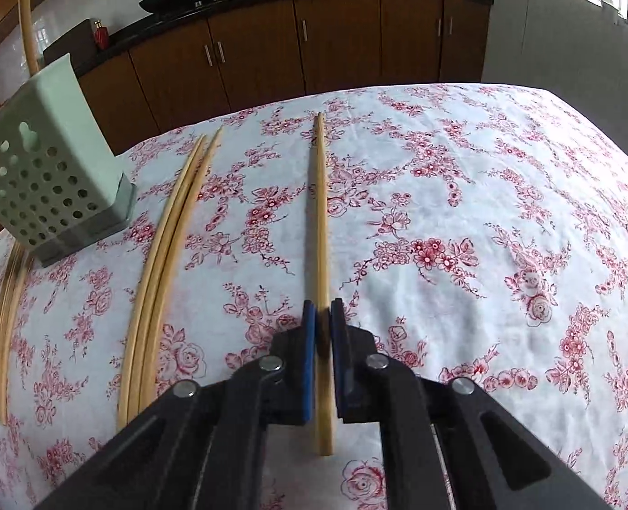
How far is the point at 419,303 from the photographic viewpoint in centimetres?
13.0

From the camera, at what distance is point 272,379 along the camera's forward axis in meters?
0.073

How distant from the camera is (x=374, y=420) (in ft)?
0.222

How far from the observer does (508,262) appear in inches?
5.36

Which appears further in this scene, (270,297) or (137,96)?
(137,96)

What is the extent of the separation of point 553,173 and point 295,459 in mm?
291

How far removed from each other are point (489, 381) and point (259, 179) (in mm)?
195

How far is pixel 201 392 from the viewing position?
2.56 inches

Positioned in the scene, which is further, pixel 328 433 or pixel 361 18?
pixel 361 18

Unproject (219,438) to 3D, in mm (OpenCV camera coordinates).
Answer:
(-21, 40, 49)

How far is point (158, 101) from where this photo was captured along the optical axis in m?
1.006

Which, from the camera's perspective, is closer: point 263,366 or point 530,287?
point 263,366

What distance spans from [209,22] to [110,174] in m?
1.134

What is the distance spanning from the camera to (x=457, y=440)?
5.0 centimetres

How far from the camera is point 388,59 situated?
113.8 cm

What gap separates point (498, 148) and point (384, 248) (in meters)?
0.167

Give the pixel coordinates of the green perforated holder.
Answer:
(48, 181)

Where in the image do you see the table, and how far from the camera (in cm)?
(528, 181), 17.4 cm

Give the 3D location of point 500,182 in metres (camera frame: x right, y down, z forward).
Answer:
(0.145, -0.055, 0.176)
